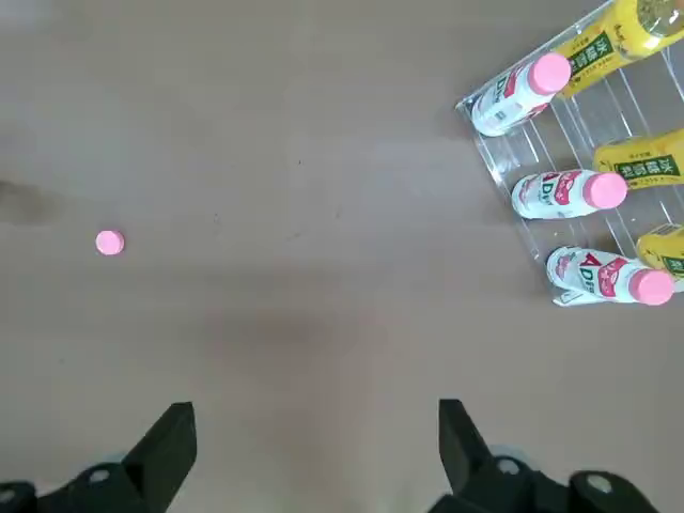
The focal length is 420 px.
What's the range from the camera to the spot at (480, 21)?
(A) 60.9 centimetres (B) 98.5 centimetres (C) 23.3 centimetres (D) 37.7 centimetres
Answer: A
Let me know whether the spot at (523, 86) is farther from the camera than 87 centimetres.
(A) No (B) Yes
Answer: A
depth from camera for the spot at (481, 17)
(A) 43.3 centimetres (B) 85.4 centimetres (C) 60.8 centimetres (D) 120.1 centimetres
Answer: C
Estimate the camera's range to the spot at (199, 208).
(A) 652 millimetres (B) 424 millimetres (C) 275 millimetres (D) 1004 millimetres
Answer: A
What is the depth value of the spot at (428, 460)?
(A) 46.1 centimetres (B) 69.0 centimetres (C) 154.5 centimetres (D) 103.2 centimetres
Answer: B
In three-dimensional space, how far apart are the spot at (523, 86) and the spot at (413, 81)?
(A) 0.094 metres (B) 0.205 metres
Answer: B
